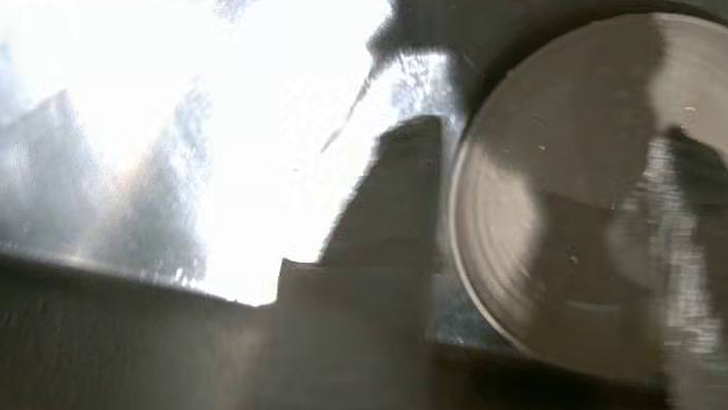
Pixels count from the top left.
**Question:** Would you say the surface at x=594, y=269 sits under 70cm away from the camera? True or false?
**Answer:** true

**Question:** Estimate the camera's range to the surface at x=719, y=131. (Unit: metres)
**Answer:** 0.318m

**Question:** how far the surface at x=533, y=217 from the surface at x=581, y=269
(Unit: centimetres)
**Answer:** 3.9cm

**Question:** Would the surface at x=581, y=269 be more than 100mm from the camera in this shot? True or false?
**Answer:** true

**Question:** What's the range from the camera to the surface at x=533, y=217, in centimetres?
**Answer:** 34.6cm

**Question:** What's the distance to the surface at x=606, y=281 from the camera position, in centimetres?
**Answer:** 34.9cm

